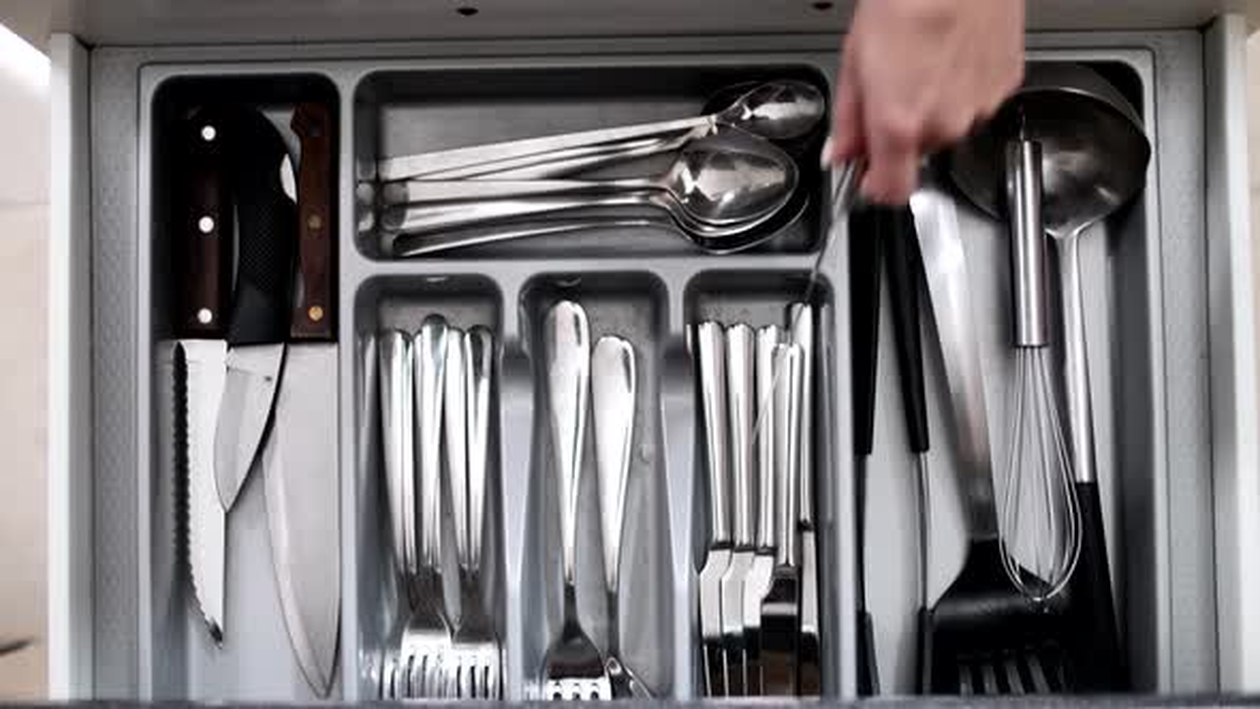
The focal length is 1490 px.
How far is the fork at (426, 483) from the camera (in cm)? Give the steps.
Edges: (426, 320), (424, 697)
Actual size across the line of sight ≈ 23.7 cm
Size in the image = sqrt((426 - 424)^2 + (697 - 320)^2) = 377 px
Distance = focal length * actual size / size in the image = 1490 * 23.7 / 377 = 93.7 cm
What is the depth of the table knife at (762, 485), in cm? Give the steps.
Edges: (769, 326), (755, 686)
Actual size across the line of sight ≈ 22.2 cm
Size in the image = sqrt((769 - 755)^2 + (686 - 326)^2) = 360 px
Distance = focal length * actual size / size in the image = 1490 * 22.2 / 360 = 91.9 cm
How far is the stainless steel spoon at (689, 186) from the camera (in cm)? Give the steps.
Edges: (384, 228), (797, 167)
Actual size across the line of sight ≈ 26.1 cm
Size in the image = sqrt((797 - 384)^2 + (228 - 167)^2) = 417 px
Distance = focal length * actual size / size in the image = 1490 * 26.1 / 417 = 93.3 cm
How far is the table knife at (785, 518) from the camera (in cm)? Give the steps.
Edges: (794, 345), (789, 689)
Actual size across the line of sight ≈ 21.0 cm
Size in the image = sqrt((794 - 789)^2 + (689 - 345)^2) = 344 px
Distance = focal length * actual size / size in the image = 1490 * 21.0 / 344 = 91.0 cm
